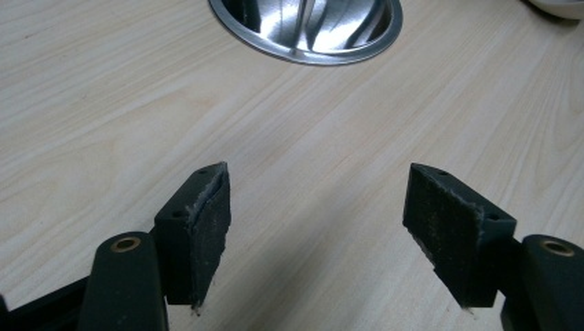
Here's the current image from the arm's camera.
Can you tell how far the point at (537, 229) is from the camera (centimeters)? 16.1
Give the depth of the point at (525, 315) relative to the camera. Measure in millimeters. 60
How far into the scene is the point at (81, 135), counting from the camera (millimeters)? 149
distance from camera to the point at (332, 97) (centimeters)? 18.4
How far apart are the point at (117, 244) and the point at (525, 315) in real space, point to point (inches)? 3.4
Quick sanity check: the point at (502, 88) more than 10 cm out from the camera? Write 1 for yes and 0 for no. 1
